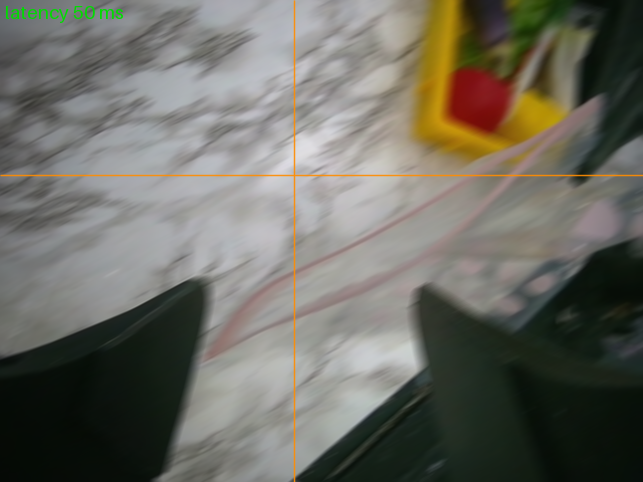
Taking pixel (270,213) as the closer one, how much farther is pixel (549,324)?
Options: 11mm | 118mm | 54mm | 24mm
118mm
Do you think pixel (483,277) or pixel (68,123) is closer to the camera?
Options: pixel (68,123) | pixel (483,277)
pixel (68,123)
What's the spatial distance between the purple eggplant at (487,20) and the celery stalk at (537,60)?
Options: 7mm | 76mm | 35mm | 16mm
76mm
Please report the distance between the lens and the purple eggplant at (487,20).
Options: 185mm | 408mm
408mm
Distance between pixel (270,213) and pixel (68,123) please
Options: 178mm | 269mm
178mm
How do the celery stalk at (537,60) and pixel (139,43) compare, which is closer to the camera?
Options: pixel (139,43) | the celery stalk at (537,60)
pixel (139,43)
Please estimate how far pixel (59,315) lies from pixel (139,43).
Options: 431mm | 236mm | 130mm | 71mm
236mm
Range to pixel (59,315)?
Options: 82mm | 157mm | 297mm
297mm
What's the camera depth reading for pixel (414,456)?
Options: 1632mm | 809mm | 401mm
401mm
